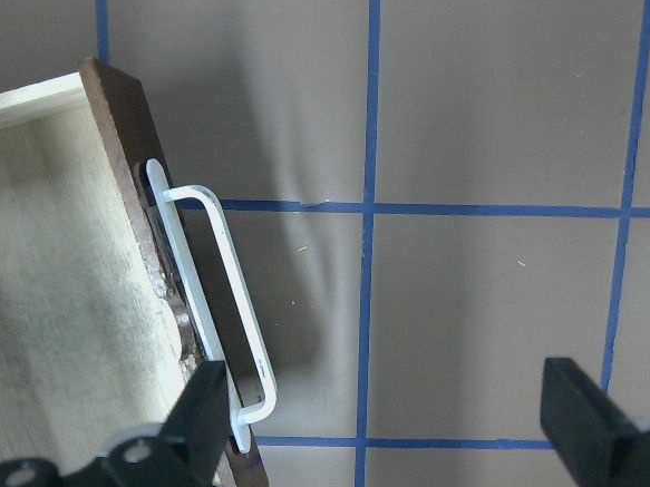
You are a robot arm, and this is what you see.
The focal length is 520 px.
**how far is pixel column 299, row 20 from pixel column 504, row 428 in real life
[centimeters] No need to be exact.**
43 cm

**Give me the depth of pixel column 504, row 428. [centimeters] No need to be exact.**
51 cm

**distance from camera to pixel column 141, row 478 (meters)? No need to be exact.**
0.09 m

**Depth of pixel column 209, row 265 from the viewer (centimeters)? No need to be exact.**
49 cm

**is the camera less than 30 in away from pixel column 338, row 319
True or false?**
true

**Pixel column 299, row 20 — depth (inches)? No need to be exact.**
18 in

